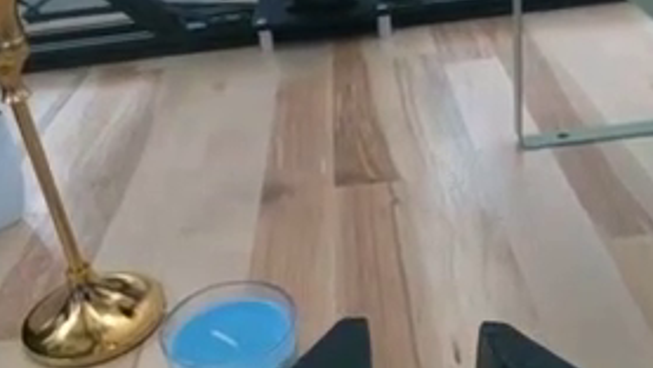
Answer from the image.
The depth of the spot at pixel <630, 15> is 26.4 in.
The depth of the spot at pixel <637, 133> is 18.5 in.
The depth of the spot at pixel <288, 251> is 15.9 in.
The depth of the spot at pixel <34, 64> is 28.8 in.
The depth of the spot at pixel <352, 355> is 3.6 in.
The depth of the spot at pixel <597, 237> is 14.9 in.
